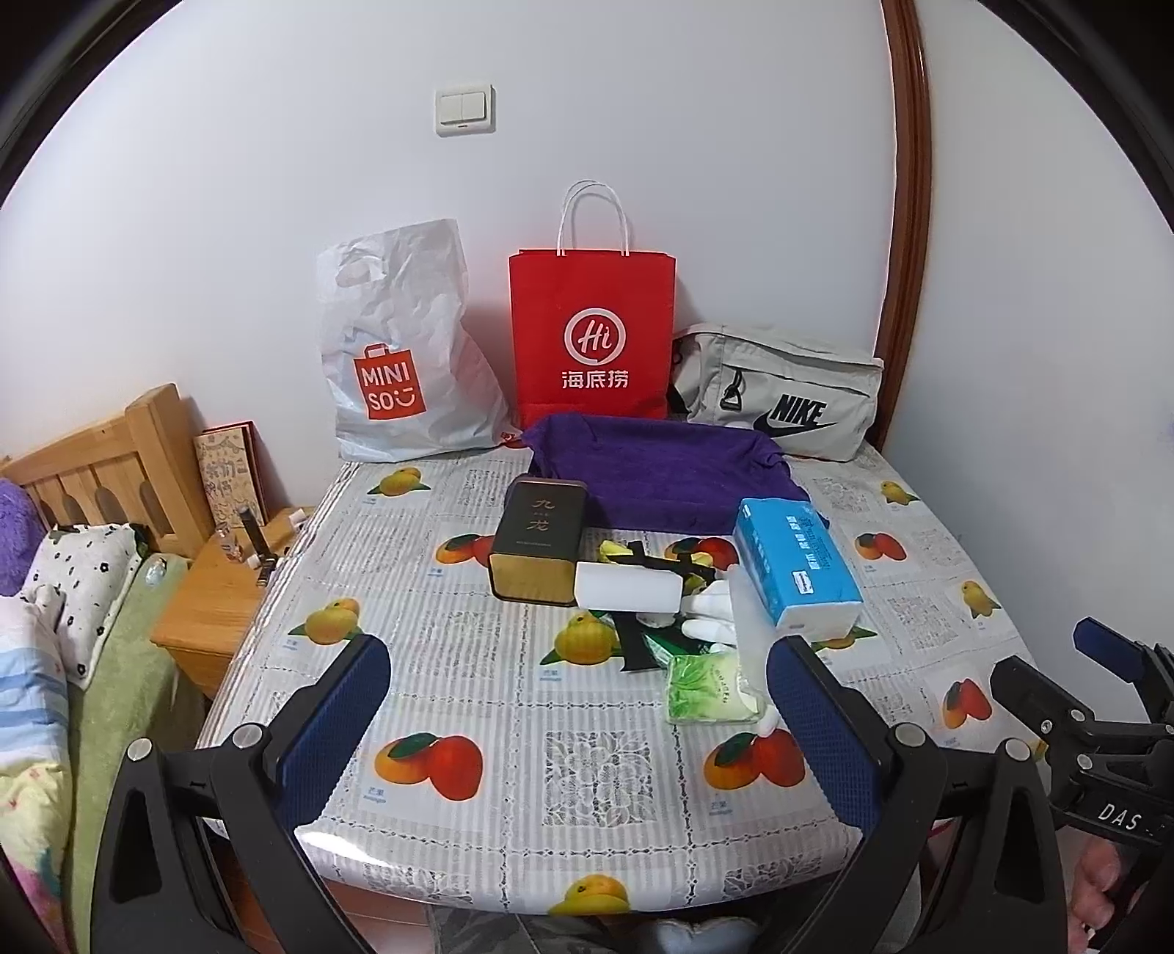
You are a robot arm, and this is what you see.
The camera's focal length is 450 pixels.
The green packet is the target; the vertical direction the folded purple towel at (x=661, y=470) needs to travel in the image is down.
In this photo, the way the blue tissue pack must go, left or right, to reach the red paper bag at (x=595, y=338) is left.
Carrying the folded purple towel at (x=661, y=470) to the Miniso bag at (x=397, y=368) means a horizontal move to the left in the frame.
